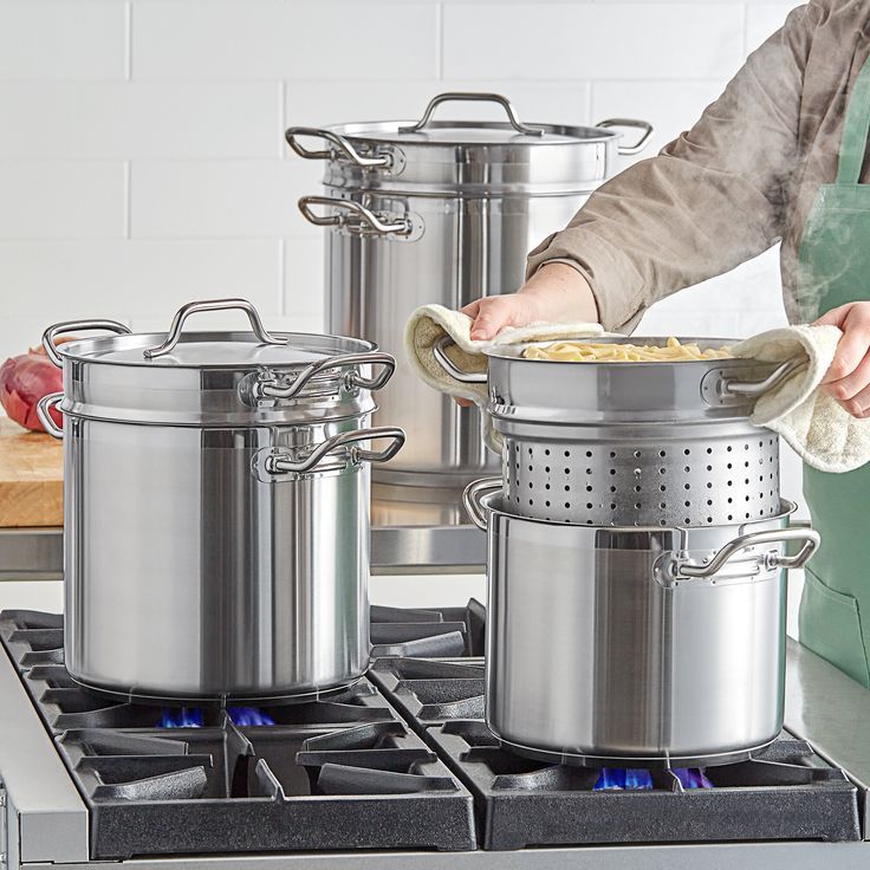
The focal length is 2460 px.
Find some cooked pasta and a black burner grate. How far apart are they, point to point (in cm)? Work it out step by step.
Cooked pasta: at (624, 351), depth ≈ 216.8 cm
Black burner grate: at (610, 815), depth ≈ 208.4 cm
Difference across the image ≈ 39.6 cm
Depth difference = 216.8 - 208.4 = 8.4 cm
Distance = √(difference across the image² + depth difference²) = √(39.6² + 8.4²) = 40.5 cm
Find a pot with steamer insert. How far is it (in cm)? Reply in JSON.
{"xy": [635, 557], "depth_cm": 207.0}
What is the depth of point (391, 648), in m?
2.606
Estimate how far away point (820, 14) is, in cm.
284.9
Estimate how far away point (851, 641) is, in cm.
262.7
